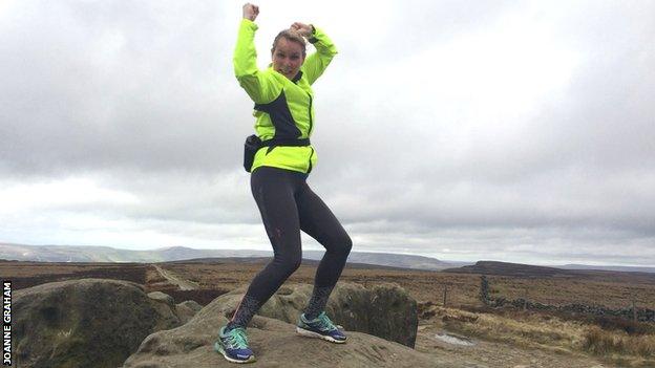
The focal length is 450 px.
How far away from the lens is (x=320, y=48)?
5215 mm

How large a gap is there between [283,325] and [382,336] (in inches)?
253

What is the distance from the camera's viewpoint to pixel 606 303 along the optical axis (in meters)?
48.3

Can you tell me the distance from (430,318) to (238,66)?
23.1m

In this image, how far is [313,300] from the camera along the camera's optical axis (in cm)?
495

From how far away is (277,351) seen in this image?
4.56 m

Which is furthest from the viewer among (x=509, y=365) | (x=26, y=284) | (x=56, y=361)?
(x=26, y=284)

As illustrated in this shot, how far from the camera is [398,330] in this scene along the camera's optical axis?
12.4 metres

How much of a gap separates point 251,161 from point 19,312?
865 cm

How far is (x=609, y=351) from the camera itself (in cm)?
1752

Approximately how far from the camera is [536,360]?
599 inches

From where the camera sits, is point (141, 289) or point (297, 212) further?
point (141, 289)

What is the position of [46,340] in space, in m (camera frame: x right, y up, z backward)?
(-6.14, -3.42, -9.94)

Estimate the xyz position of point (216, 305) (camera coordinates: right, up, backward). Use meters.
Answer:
(-1.85, -2.03, -7.58)

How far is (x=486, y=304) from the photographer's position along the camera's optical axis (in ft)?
120

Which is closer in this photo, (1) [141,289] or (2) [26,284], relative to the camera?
(1) [141,289]

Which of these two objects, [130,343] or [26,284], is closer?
[130,343]

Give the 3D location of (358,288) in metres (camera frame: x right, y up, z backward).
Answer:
(0.81, -2.74, -11.85)

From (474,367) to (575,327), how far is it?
746 inches

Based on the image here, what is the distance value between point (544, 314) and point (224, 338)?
952 inches

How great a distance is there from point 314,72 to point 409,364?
3.48m

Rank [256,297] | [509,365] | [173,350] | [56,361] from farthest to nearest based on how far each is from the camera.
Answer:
[509,365] > [56,361] > [173,350] > [256,297]

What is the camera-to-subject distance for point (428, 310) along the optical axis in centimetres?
2598
